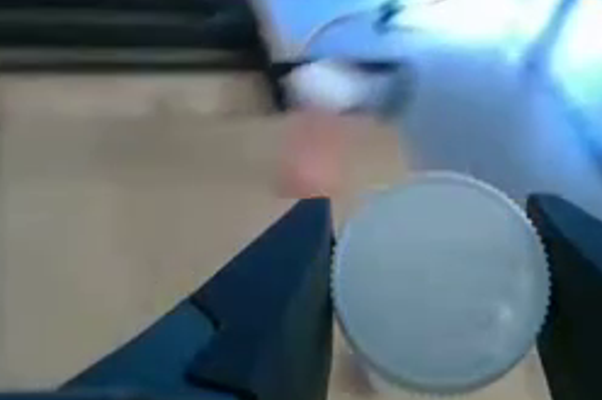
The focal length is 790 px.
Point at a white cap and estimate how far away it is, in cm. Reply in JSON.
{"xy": [440, 287], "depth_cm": 9.2}
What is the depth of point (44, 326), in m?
0.28
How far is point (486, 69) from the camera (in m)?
2.39
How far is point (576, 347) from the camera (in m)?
0.09
